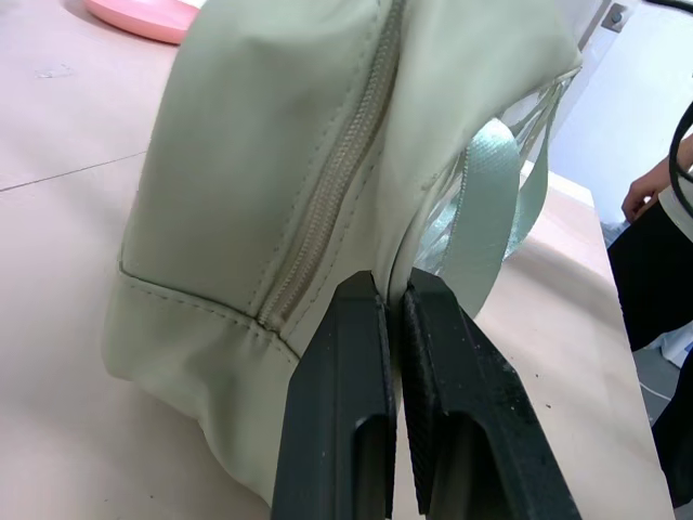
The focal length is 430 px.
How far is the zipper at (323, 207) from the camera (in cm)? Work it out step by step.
Physical size: about 7.8 cm
Edge pixels: (272, 328), (399, 34)
Size in pixels = sqrt((399 - 272)^2 + (328 - 34)^2) = 320 px
Distance = focal length * physical size / size in pixels = 430 * 7.8 / 320 = 10.5 cm
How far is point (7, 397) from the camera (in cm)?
14.2
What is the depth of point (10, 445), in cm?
13.3
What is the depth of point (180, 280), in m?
0.12
